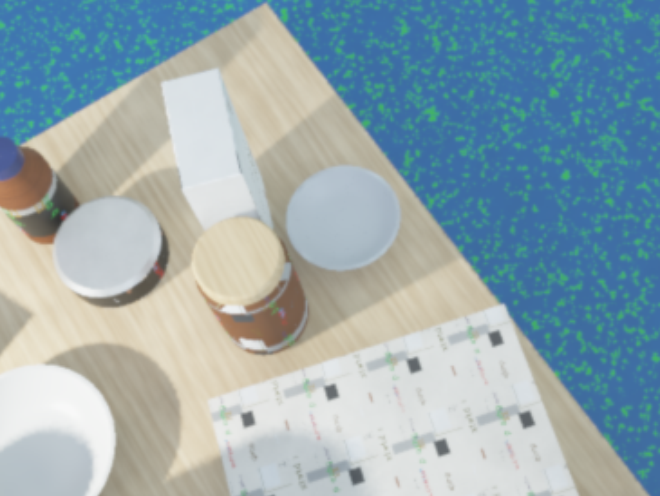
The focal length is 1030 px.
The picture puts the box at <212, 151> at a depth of 67 centimetres.
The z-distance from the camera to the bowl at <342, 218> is 82 centimetres.
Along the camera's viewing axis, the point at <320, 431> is 74 centimetres out.
